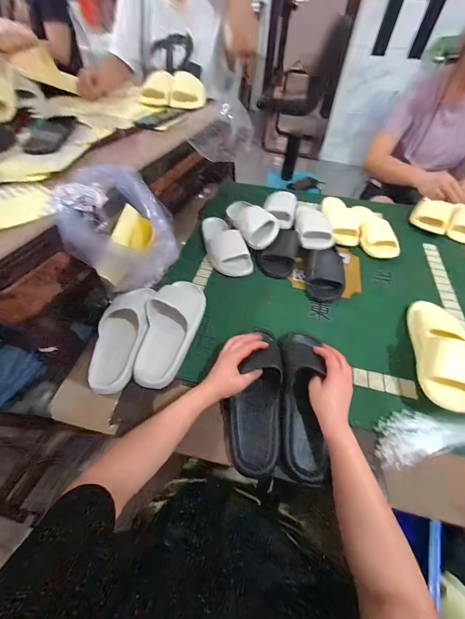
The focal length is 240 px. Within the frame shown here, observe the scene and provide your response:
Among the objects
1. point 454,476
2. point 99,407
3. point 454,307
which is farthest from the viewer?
point 454,307

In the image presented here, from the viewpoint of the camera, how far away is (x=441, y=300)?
642mm

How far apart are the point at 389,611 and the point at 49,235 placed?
27.82 inches

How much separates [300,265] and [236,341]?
341 millimetres

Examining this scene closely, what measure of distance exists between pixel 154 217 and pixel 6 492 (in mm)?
923

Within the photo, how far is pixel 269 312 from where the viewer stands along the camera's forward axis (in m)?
0.639

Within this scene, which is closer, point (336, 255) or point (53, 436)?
point (336, 255)

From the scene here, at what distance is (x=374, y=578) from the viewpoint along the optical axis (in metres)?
0.308

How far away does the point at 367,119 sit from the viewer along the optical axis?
2029 mm

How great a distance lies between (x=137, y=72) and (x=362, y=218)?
1.163 meters

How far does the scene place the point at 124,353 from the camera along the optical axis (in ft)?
1.691

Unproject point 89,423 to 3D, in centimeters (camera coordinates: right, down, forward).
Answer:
(-30.7, 24.4, 52.5)

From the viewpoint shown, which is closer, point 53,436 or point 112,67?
point 53,436

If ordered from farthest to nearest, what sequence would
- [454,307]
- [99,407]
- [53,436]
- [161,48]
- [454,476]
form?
[161,48] > [53,436] > [454,307] > [99,407] > [454,476]

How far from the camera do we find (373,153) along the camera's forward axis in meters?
1.027

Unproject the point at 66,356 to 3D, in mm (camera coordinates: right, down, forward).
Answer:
(-525, 147, 772)

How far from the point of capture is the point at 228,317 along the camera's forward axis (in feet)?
2.023

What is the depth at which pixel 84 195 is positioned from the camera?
0.456 m

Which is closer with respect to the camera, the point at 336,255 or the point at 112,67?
the point at 336,255

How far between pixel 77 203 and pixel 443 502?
0.825m

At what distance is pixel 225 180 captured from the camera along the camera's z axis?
1.052 metres

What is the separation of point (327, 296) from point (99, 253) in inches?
21.56

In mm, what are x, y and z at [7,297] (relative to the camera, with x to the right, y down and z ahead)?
(-357, -18, 387)
